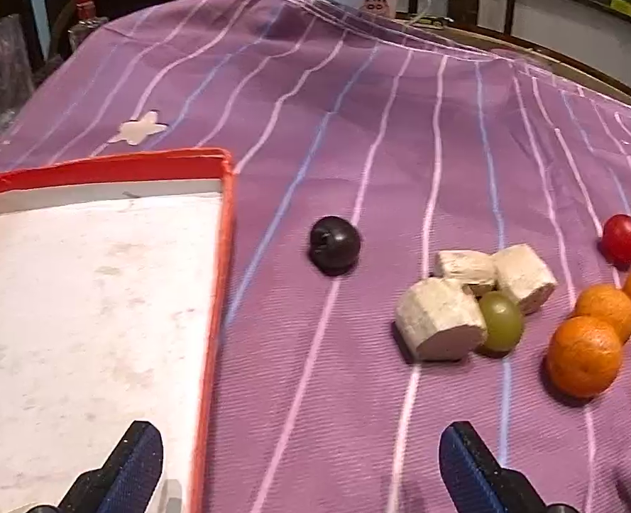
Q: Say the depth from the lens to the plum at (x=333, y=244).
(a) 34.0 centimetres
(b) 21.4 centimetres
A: (b) 21.4 centimetres
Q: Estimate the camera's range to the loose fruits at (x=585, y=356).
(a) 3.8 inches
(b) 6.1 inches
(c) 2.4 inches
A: (b) 6.1 inches
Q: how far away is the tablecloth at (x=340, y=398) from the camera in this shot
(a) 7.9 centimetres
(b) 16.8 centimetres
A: (b) 16.8 centimetres
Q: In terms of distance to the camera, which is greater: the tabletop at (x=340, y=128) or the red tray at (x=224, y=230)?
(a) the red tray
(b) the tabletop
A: (b) the tabletop
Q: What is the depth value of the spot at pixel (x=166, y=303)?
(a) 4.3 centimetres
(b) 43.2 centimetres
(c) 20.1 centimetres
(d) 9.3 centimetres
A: (c) 20.1 centimetres
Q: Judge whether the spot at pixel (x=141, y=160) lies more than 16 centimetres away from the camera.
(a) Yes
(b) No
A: (a) Yes
